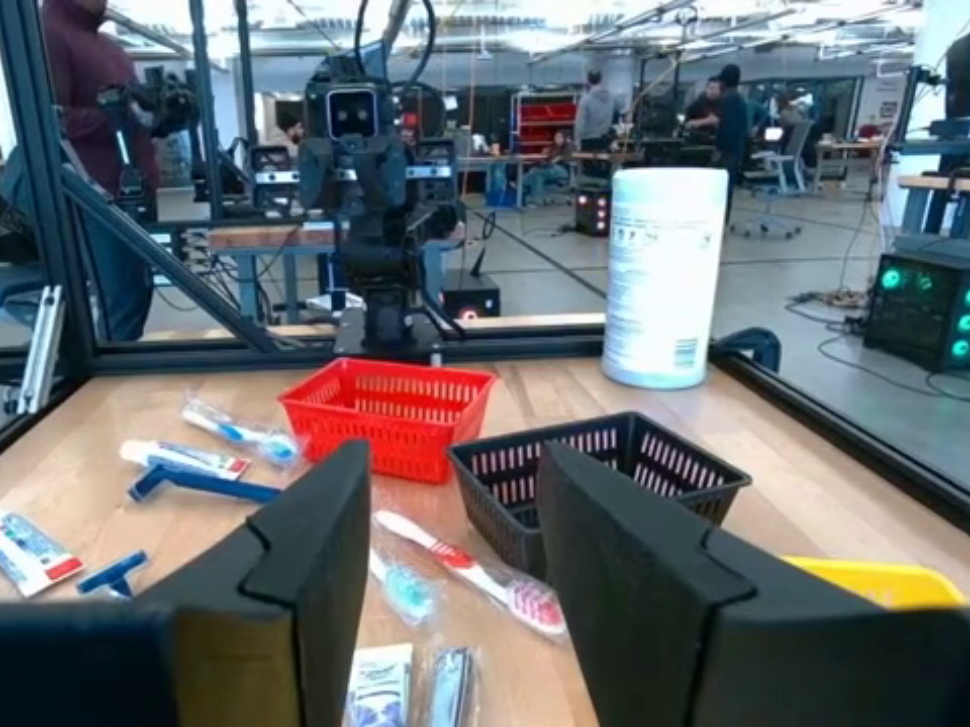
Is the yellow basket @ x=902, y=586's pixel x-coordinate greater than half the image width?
yes
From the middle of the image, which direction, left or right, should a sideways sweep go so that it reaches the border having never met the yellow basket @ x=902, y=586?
left
